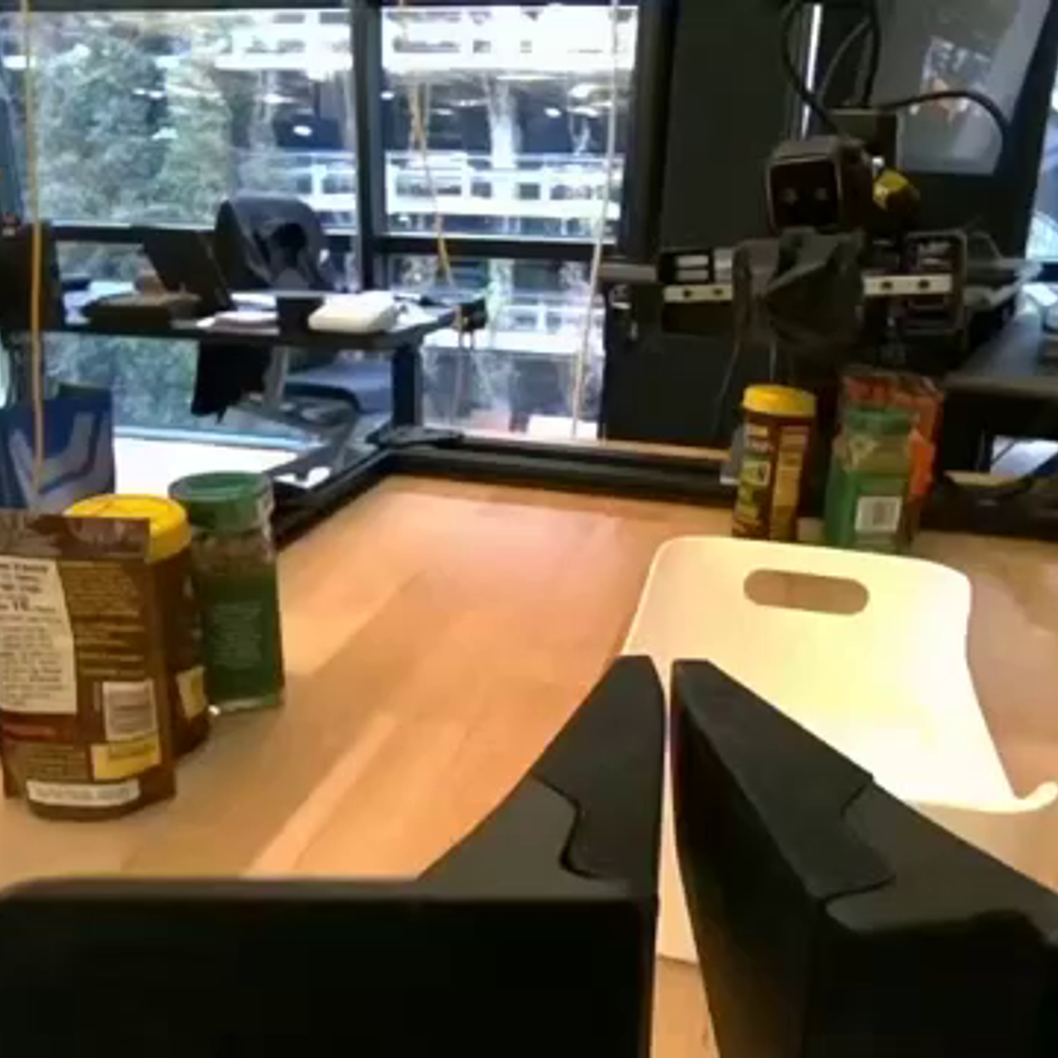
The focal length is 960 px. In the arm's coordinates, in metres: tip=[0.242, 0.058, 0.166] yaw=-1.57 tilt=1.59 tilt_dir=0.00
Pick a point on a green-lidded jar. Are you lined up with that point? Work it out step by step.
Green-lidded jar: at (227, 501)
Spot straight below the gripper: below the picture
Offset right in the picture ≈ -0.152 m
Offset up in the picture ≈ 0.296 m
Picture right, in the arm's axes = (cos(yaw), sin(yaw)) = (cos(-1.57), sin(-1.57)) = (0.001, -1.000)
Picture up, in the arm's axes = (-sin(yaw), cos(yaw)) = (1.000, 0.001)
Move = offset right · picture right + offset up · picture up = -0.152 · (0.001, -1.000) + 0.296 · (1.000, 0.001) = (0.296, 0.152) m
Target = tip + move = (0.242, 0.058) + (0.296, 0.152) = (0.538, 0.210) m
Distance to move = √(0.296² + 0.152²) = 0.333 m
Lined up (within 0.02 m)? 0.333 ≥ 0.02, so no
